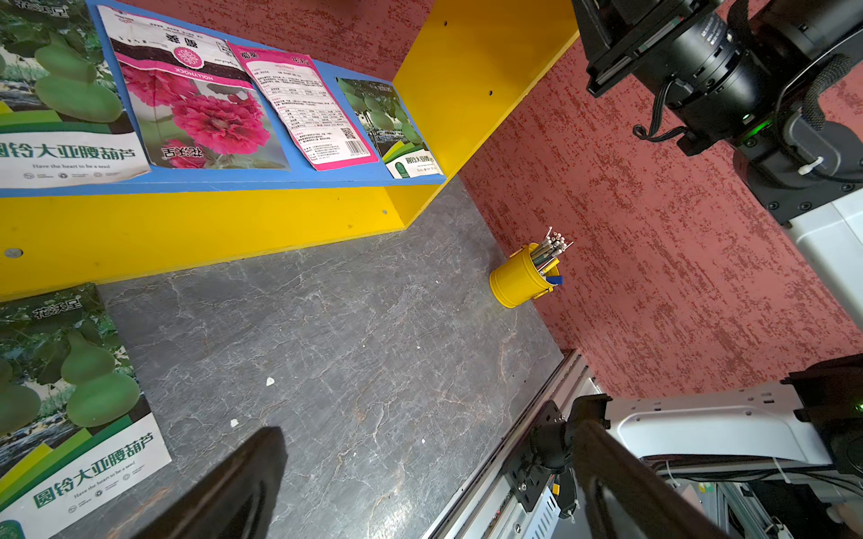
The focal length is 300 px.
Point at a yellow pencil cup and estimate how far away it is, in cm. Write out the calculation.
Location: (517, 281)
Endpoints: (490, 288), (536, 269)
Size in the image = sqrt((536 - 490)^2 + (288 - 269)^2) = 50 px
Actual size ≈ 11.0 cm
Depth = focal length * actual size / size in the image = 300 * 11.0 / 50 = 66.0 cm
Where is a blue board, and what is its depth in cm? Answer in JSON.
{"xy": [166, 180], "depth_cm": 23.8}
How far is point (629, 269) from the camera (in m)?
0.665
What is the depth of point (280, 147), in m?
0.320
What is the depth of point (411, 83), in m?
0.512
